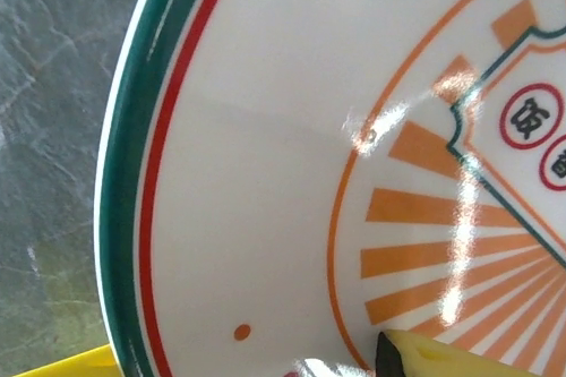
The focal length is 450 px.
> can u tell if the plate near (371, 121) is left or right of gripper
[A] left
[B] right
B
